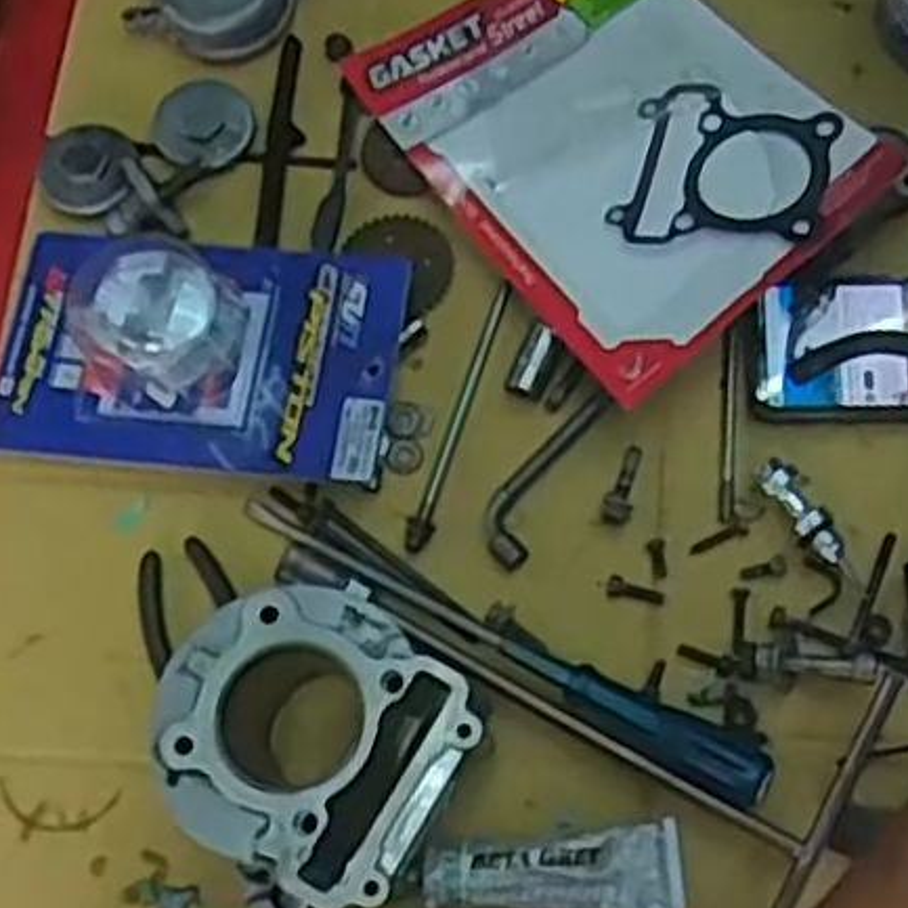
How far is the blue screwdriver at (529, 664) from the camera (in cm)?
65.4
